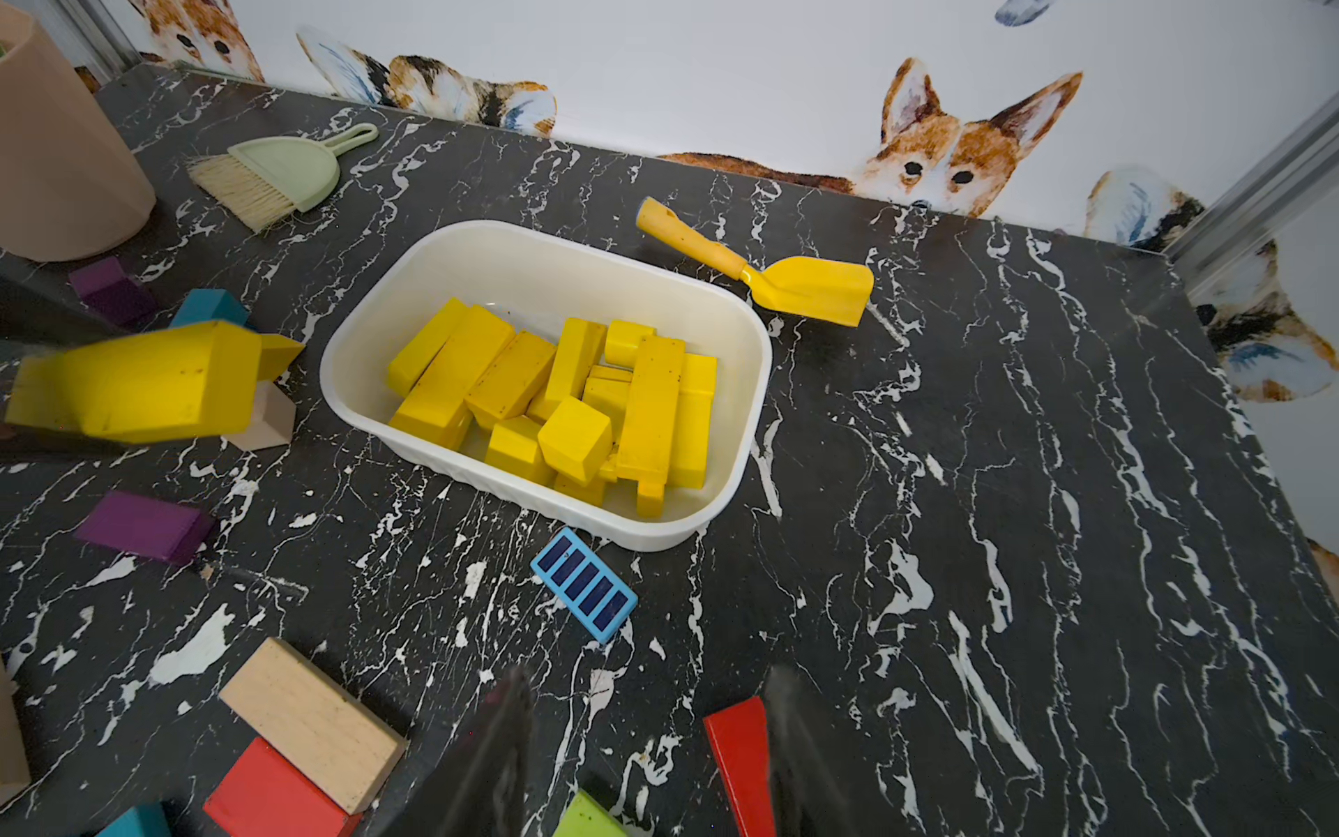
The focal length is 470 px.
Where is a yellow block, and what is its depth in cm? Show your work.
Location: (513, 379)
Endpoints: (479, 422), (546, 341)
Size in the image = sqrt((546 - 479)^2 + (422 - 341)^2) = 105 px
True size: about 6.3 cm
Distance = focal length * true size / size in the image = 470 * 6.3 / 105 = 28.2 cm
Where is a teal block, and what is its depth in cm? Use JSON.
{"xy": [211, 303], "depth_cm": 33.0}
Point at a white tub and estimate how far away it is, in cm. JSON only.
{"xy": [537, 277], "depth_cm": 34.4}
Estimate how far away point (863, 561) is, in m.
0.286
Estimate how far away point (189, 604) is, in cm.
25.9
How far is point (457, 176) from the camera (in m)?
0.454
